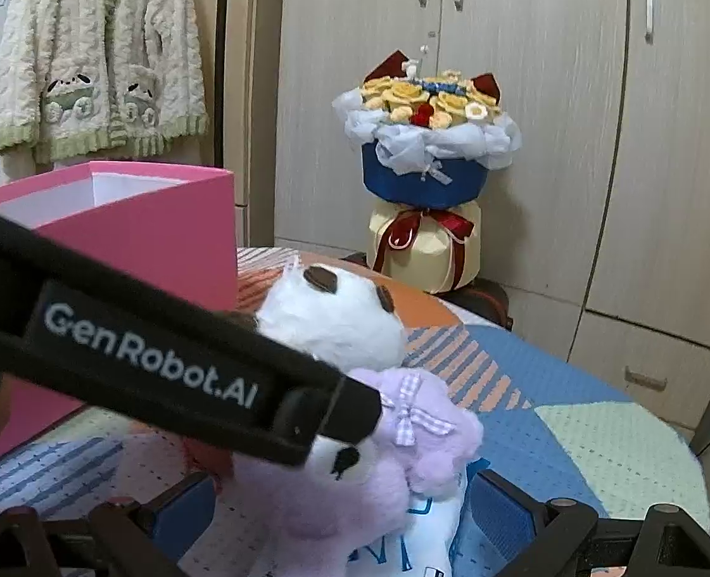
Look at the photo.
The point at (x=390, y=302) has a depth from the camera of 25 centimetres.
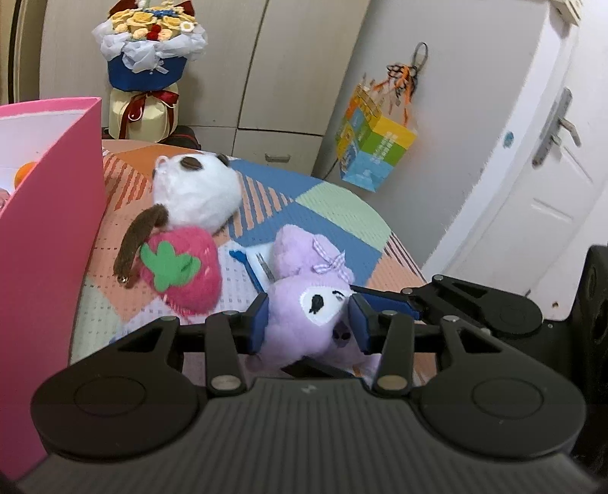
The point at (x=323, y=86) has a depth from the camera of 90 centimetres.
